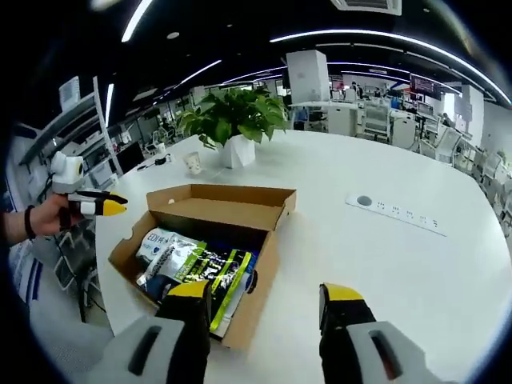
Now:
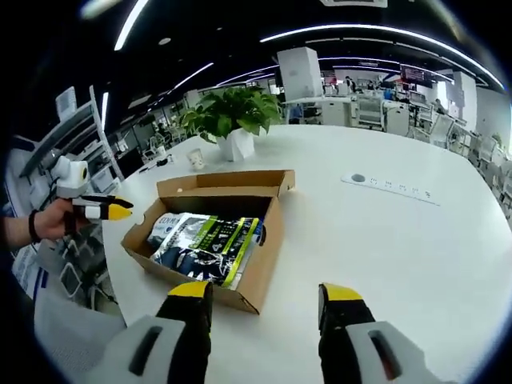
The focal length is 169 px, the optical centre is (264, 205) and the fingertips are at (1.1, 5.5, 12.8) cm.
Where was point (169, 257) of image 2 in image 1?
[154, 285]
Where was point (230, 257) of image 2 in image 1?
[218, 297]
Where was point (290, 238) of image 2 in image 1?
[284, 268]
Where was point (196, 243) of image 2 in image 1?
[182, 274]
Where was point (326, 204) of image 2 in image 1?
[327, 230]
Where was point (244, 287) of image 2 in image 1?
[230, 338]
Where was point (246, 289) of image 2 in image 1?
[232, 341]
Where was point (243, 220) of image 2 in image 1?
[234, 253]
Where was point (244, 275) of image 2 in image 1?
[232, 322]
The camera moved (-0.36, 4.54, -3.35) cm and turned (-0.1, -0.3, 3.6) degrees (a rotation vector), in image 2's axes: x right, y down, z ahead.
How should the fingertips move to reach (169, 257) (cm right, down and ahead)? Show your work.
In image 1: (154, 285)
Lens distortion: too large to triangulate
Estimated depth: about 22.2 cm
Right of the camera: about -14.8 cm
Down from the camera: about 7.9 cm
From the fingertips = (right, down, depth) - fingertips = (-14.8, 7.9, 22.2) - (1.1, 5.5, 12.8) = (-15.9, 2.4, 9.4) cm
Between the fingers? no
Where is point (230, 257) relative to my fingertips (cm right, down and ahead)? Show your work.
In image 1: (218, 297)
Lens distortion: too large to triangulate
Estimated depth: about 20.7 cm
Right of the camera: about -4.4 cm
Down from the camera: about 6.6 cm
From the fingertips = (right, down, depth) - fingertips = (-4.4, 6.6, 20.7) - (1.1, 5.5, 12.8) = (-5.5, 1.1, 7.9) cm
Between the fingers? no
